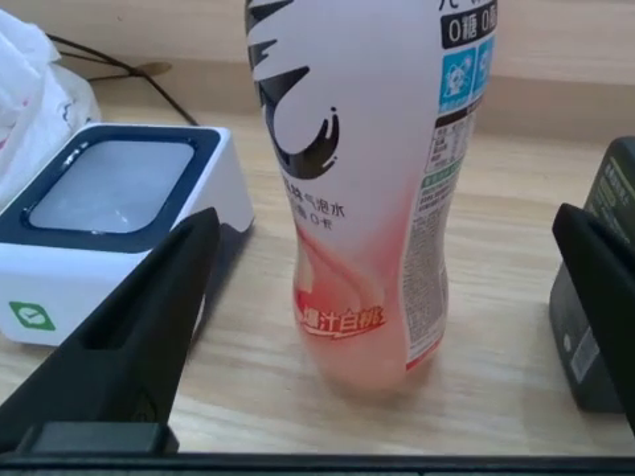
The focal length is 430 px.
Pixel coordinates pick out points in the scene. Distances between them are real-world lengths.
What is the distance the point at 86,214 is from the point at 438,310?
0.546ft

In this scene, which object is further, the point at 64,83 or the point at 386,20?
the point at 64,83

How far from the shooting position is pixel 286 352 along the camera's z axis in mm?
215

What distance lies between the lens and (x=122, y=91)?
48.2 centimetres

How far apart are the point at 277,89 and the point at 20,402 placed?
0.257 ft

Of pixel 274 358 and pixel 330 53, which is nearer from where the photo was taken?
pixel 330 53

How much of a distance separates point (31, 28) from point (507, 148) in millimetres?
412

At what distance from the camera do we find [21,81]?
389 mm

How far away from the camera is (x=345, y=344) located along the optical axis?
0.533 feet

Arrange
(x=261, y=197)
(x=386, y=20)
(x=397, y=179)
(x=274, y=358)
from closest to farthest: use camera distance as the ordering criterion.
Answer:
(x=386, y=20) < (x=397, y=179) < (x=274, y=358) < (x=261, y=197)

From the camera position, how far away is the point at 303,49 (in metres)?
0.094

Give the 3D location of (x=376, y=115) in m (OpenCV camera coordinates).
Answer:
(0.014, -0.028, 0.098)

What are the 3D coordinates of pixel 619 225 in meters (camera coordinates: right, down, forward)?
(0.109, -0.005, 0.145)

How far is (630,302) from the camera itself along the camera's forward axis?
8.2 cm

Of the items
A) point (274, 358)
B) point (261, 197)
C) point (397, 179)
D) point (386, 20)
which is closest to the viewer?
point (386, 20)

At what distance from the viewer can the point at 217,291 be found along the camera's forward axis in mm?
246

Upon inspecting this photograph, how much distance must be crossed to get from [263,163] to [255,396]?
19.3 centimetres

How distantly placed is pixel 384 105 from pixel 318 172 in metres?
0.027

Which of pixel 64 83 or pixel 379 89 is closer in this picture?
pixel 379 89

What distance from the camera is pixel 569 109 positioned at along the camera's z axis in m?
0.372

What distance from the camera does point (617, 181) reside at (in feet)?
0.484

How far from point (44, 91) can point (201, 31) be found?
0.222 metres

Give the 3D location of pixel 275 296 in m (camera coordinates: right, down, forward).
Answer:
(-0.022, 0.032, 0.241)
